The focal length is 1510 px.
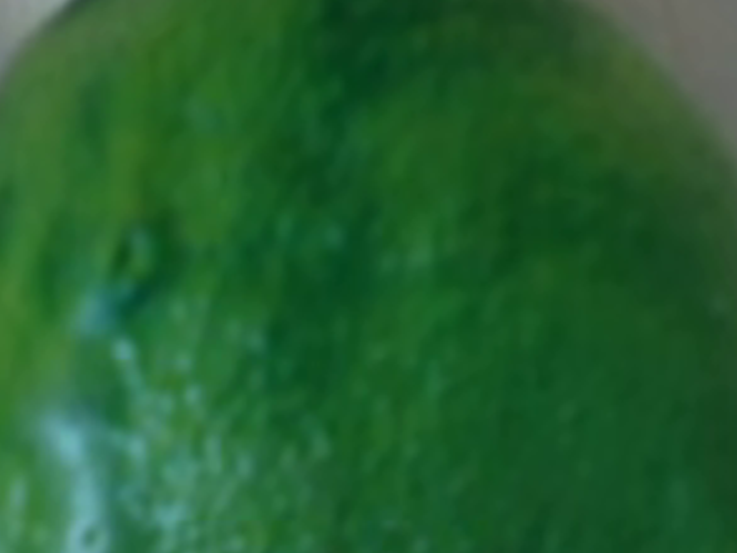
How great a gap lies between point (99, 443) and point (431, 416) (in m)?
0.016

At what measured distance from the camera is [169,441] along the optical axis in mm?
74

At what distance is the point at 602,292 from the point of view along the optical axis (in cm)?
7.7

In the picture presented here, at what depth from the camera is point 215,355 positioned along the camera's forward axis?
74 mm

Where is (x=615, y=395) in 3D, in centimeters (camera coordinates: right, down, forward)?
(1.2, 0.6, 7.6)

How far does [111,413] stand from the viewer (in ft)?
0.245

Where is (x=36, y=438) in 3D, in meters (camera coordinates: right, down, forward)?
(-0.017, 0.008, 0.077)

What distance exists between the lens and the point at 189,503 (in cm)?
7.4

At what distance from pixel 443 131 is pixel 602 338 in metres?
0.013

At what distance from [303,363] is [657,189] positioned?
2.2 cm

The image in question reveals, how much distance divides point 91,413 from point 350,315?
0.045ft

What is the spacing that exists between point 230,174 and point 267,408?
12 mm

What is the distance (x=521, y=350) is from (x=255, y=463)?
0.046 feet

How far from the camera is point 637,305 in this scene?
0.254ft

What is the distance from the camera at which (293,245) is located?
0.074 metres

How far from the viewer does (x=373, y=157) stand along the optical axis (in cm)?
7.5

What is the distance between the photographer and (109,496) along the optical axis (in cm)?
7.5

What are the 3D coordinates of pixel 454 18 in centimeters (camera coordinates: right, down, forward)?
(0.5, -1.4, 8.0)

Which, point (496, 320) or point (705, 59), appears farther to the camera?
point (705, 59)
